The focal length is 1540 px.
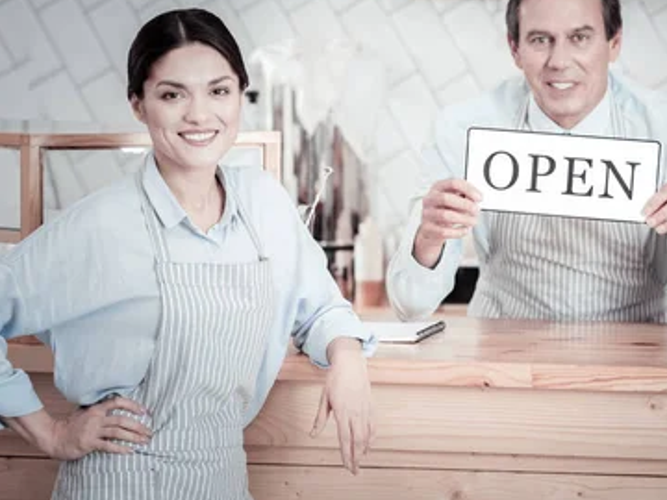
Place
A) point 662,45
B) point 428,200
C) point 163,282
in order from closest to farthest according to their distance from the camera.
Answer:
1. point 163,282
2. point 428,200
3. point 662,45

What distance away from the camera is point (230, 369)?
7.41 ft

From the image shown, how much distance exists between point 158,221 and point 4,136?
60cm

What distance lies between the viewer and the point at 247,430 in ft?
8.51

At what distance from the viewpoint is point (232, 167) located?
95.6 inches

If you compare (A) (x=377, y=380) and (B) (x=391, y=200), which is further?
(B) (x=391, y=200)

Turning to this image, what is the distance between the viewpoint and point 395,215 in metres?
5.12

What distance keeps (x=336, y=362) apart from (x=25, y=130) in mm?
782

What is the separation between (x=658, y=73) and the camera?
490 cm

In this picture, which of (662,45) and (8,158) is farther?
(662,45)

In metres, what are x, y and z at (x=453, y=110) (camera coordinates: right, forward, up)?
(0.25, 3.16, 0.29)

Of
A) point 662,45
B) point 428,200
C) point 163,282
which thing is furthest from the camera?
point 662,45

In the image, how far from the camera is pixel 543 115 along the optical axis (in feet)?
10.2

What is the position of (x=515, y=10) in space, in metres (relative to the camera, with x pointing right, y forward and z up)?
(0.35, 2.97, 0.46)

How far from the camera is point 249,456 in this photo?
2623 mm

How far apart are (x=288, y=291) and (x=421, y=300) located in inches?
25.7

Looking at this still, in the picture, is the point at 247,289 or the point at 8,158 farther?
the point at 8,158

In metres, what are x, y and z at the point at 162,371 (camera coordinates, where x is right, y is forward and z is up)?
(-0.24, 2.22, -0.17)

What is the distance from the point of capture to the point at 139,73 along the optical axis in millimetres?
2221

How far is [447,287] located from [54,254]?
0.99 m

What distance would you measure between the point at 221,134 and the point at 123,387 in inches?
15.4

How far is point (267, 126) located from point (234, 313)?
8.54ft

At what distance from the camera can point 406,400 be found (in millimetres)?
2562
